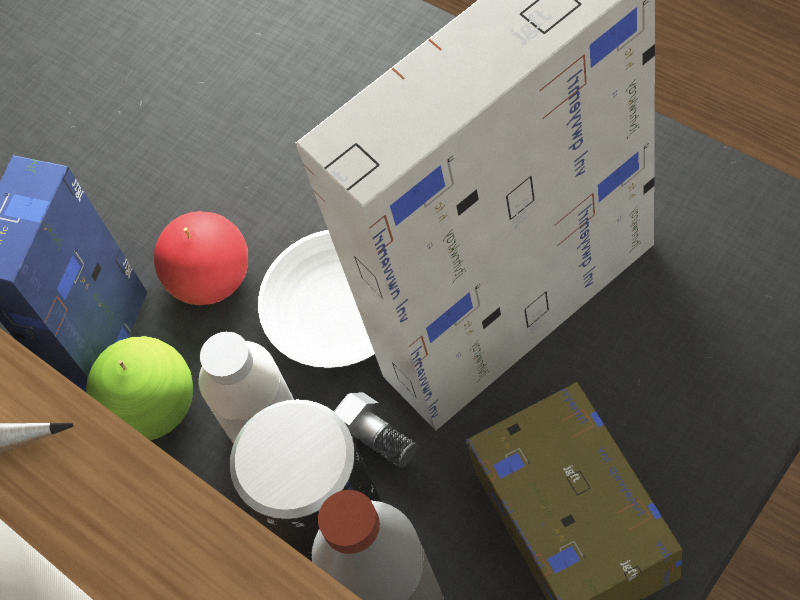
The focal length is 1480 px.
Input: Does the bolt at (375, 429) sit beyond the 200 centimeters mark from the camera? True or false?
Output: false
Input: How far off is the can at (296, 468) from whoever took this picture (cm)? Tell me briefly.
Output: About 85.5 centimeters from the camera.
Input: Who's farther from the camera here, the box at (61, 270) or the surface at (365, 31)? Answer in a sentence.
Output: The surface at (365, 31) is further away.
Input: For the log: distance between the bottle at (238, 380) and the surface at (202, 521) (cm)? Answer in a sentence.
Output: That's roughly 26.6 centimeters.
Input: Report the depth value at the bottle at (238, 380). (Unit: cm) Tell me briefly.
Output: Roughly 90.2 centimeters.
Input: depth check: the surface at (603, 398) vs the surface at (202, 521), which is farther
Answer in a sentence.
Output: The surface at (603, 398) is further away.
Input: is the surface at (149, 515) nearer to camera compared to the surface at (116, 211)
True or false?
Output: true
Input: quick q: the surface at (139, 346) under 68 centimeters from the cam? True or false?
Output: false
